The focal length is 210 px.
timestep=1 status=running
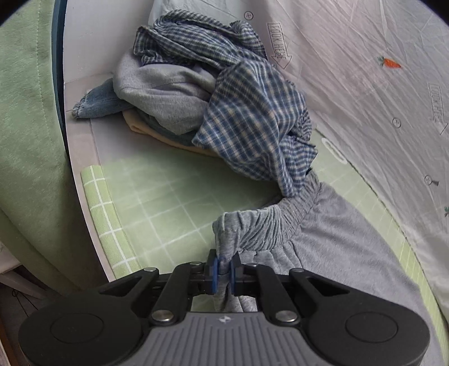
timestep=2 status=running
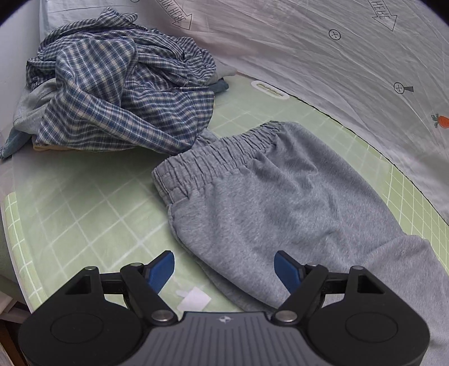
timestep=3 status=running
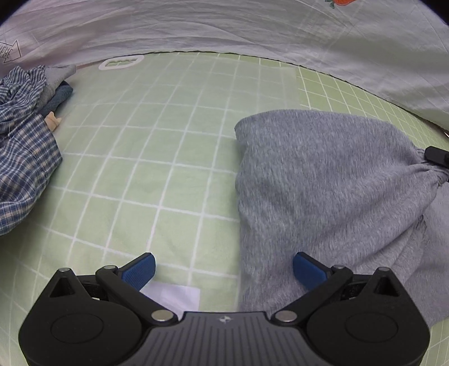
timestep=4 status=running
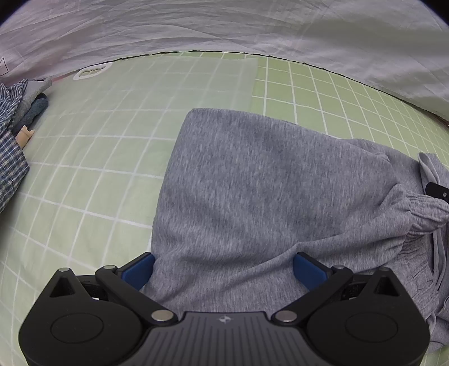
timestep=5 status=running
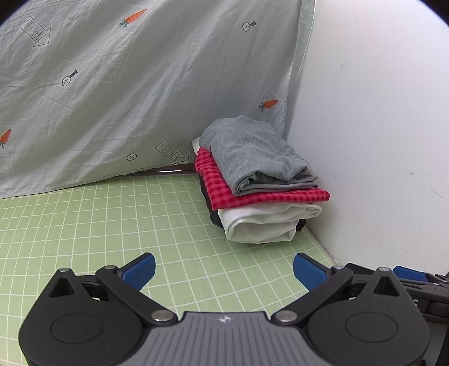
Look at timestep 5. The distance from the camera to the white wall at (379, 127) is 13.3 inches.
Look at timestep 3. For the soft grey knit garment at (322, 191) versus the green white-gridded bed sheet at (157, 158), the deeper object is the green white-gridded bed sheet.
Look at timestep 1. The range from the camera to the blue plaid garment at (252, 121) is 9.3 inches.
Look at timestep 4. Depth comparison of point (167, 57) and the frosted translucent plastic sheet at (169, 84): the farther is point (167, 57).
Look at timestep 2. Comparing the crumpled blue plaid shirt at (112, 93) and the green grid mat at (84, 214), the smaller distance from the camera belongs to the crumpled blue plaid shirt.
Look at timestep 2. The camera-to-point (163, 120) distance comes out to 9.2 inches.
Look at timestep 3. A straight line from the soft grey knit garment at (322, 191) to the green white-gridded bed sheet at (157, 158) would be 6.2 inches long.
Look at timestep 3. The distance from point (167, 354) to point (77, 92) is 15.5 inches.
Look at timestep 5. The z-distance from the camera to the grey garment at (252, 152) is 15.7 inches.
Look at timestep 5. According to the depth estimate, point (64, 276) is 2.8 inches from the camera.
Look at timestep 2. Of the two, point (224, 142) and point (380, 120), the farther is point (380, 120).
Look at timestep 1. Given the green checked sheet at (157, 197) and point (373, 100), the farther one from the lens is point (373, 100).
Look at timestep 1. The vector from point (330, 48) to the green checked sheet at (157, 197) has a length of 21.8 inches.
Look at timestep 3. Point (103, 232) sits 6.4 inches from the camera.
